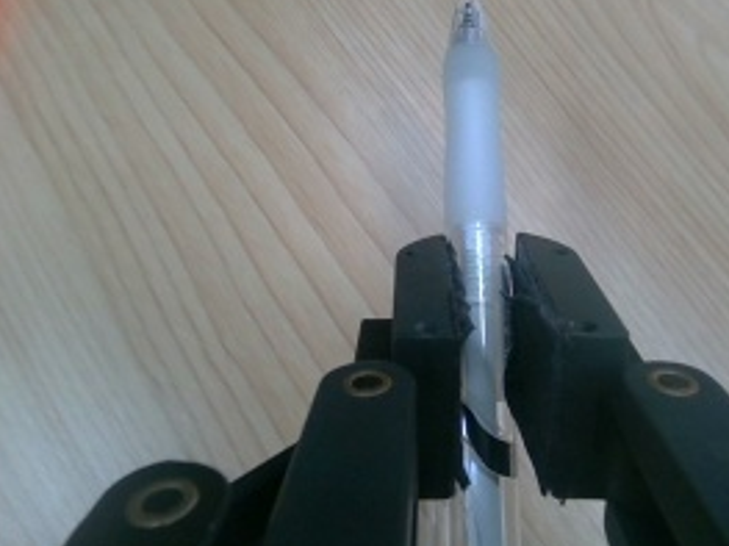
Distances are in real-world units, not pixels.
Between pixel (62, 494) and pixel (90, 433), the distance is 1.4 centimeters.
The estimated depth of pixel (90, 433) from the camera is 15.2 centimeters.
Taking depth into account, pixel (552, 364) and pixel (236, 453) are 9.4 centimeters apart.
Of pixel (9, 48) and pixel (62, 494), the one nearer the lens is pixel (62, 494).
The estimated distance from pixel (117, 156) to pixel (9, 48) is 6.2 centimeters.
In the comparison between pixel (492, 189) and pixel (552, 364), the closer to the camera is pixel (552, 364).
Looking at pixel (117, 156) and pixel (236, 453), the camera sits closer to pixel (236, 453).
